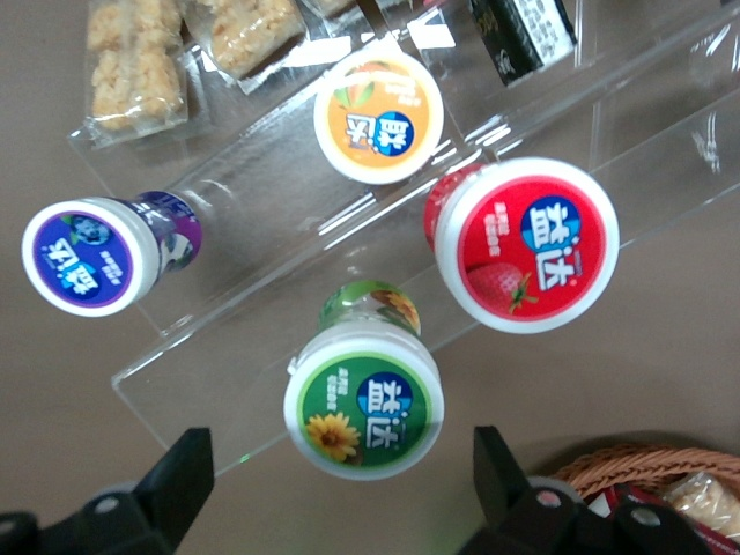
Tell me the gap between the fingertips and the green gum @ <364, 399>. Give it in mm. Approximately 16 mm.
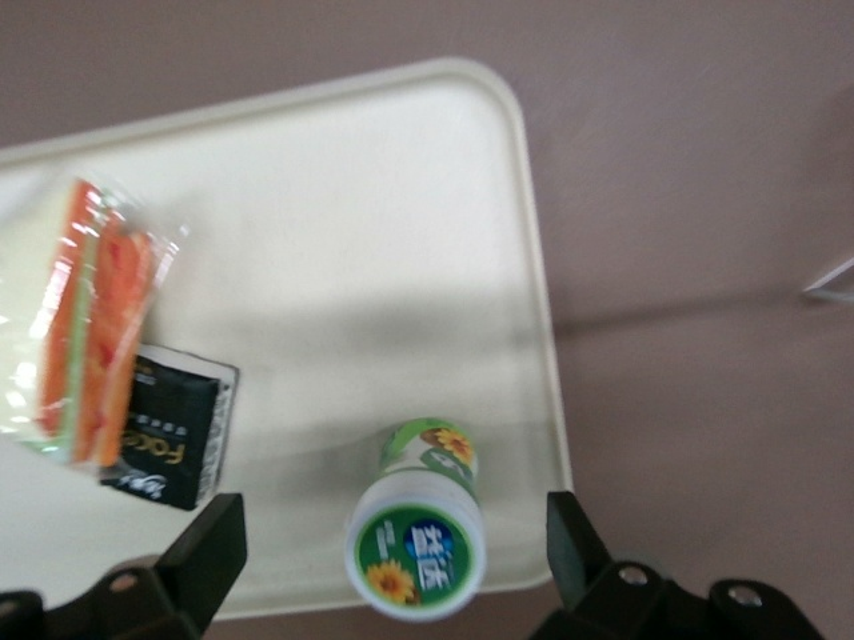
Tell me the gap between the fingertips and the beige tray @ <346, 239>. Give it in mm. Approximately 144 mm.
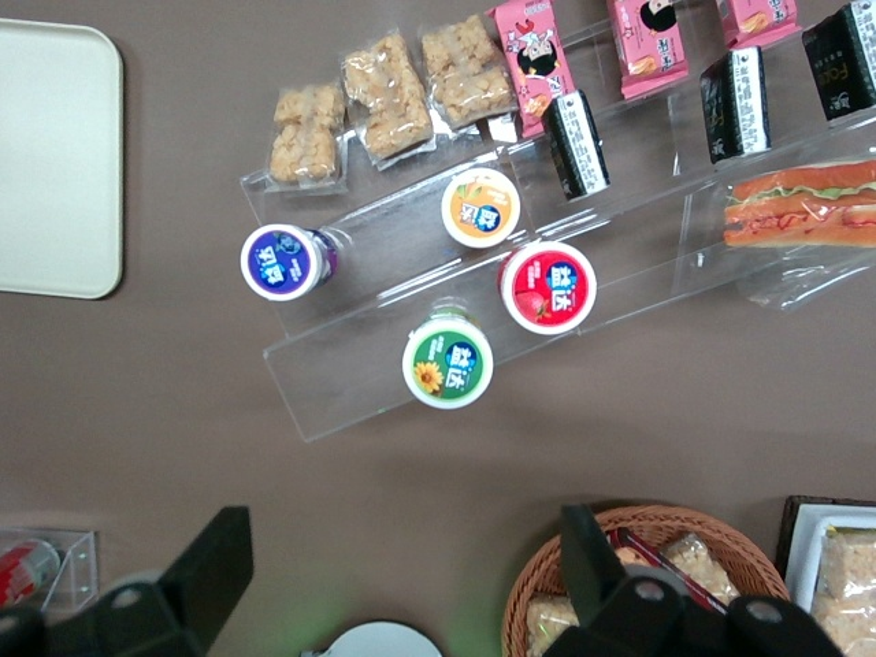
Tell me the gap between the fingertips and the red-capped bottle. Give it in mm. Approximately 186 mm.
